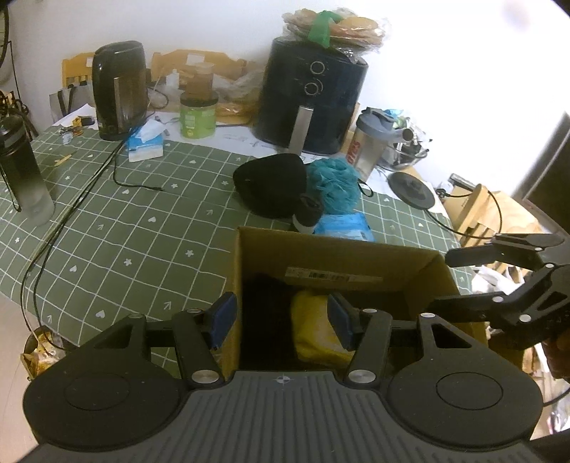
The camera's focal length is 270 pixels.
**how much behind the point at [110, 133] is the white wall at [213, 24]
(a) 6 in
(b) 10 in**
(a) 6 in

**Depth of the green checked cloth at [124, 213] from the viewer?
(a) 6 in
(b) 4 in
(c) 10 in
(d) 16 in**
(d) 16 in

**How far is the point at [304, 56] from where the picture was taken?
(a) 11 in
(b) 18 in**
(b) 18 in

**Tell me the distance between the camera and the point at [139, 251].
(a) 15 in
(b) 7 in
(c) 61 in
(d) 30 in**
(a) 15 in

